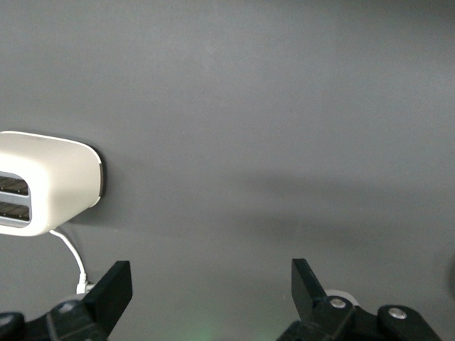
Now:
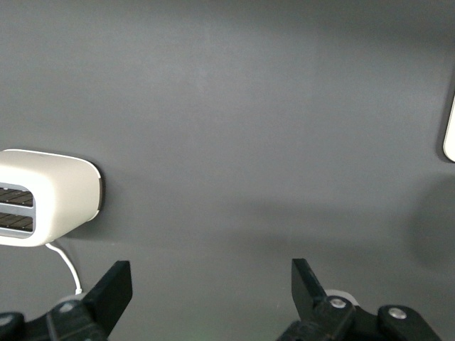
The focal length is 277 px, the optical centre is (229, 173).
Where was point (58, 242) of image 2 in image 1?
[61, 228]
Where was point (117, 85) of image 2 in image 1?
[117, 63]
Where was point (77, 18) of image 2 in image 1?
out of view
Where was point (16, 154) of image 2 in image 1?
[12, 137]
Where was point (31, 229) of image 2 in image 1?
[28, 219]
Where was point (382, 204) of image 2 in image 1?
[401, 197]
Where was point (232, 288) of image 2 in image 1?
[238, 279]
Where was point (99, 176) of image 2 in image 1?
[99, 161]
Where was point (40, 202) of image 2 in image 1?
[34, 191]
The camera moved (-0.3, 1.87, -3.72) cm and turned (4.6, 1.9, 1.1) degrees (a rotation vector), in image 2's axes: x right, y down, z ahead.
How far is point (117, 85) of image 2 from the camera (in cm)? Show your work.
Match in image 1: (117, 63)
Lens distortion: small
With the camera's turn undone = (117, 63) rotated by (-4.6, -1.9, -1.1) degrees = (108, 89)
Disparity in x = 108 − 117 = -9 px, too small to triangulate
Depth by eye ≈ 54.8 cm
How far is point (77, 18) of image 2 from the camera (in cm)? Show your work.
Match in image 1: out of view, so can't triangulate
Depth by eye ≈ 53.0 cm
